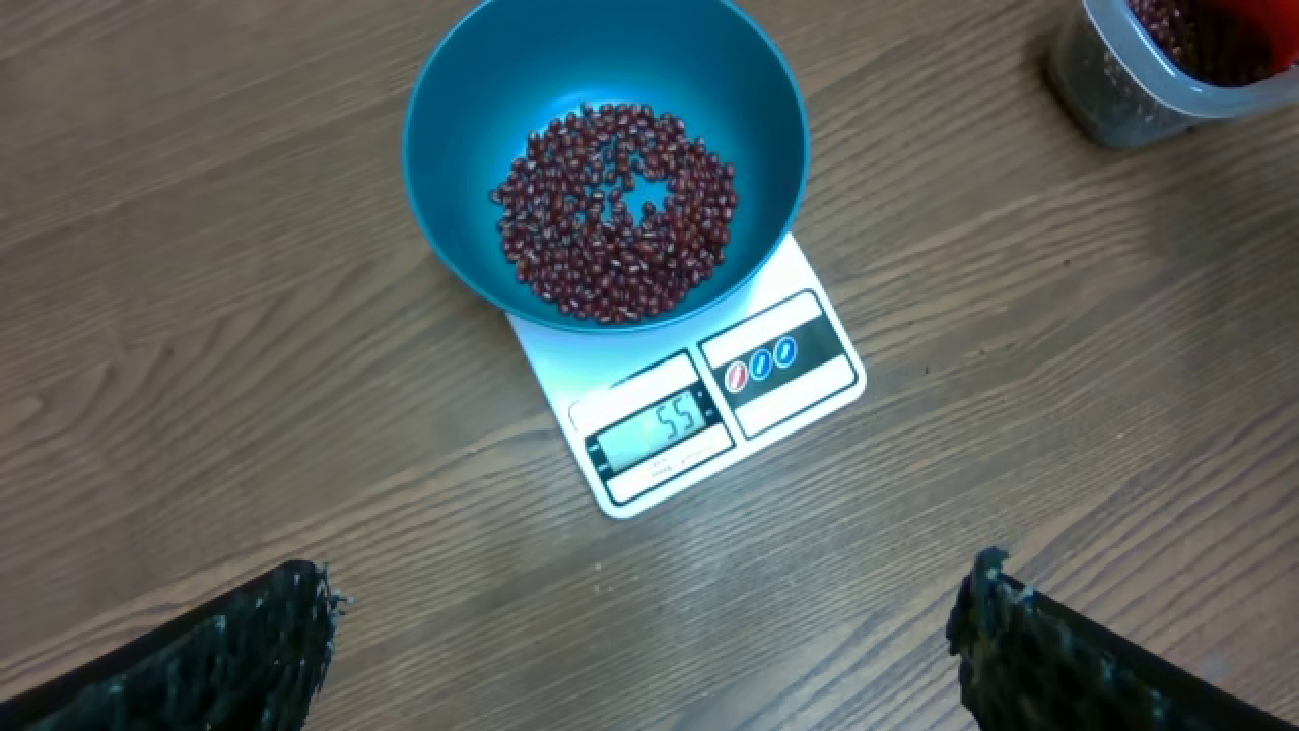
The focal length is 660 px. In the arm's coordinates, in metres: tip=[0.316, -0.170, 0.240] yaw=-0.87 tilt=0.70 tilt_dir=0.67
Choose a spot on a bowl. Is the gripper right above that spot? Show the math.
Bowl: at (457, 122)
Where the gripper would land: (635, 552)
Offset right in the picture ≈ -0.084 m
Offset up in the picture ≈ 0.192 m
Picture right, in the arm's axes = (cos(yaw), sin(yaw)) = (cos(-0.87), sin(-0.87)) = (0.645, -0.764)
Picture up, in the arm's axes = (-sin(yaw), cos(yaw)) = (0.764, 0.645)
Move = offset right × picture right + offset up × picture up = -0.084 × (0.645, -0.764) + 0.192 × (0.764, 0.645) = (0.093, 0.188) m
Target = tip + move = (0.316, -0.170) + (0.093, 0.188) = (0.409, 0.018) m
Distance to move = √(0.093² + 0.188²) = 0.210 m
Lined up (within 0.02 m)? 0.210 ≥ 0.02, so no
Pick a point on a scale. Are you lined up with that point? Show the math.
Scale: at (814, 396)
Where the gripper would land: (635, 552)
Offset right in the picture ≈ 0.091 m
Offset up in the picture ≈ 0.078 m
Picture right, in the arm's axes = (cos(yaw), sin(yaw)) = (cos(-0.87), sin(-0.87)) = (0.645, -0.764)
Picture up, in the arm's axes = (-sin(yaw), cos(yaw)) = (0.764, 0.645)
Move = offset right × picture right + offset up × picture up = 0.091 × (0.645, -0.764) + 0.078 × (0.764, 0.645) = (0.118, -0.019) m
Target = tip + move = (0.316, -0.170) + (0.118, -0.019) = (0.434, -0.189) m
Distance to move = √(0.118² + (-0.019)²) = 0.120 m
Lined up (within 0.02 m)? 0.120 ≥ 0.02, so no
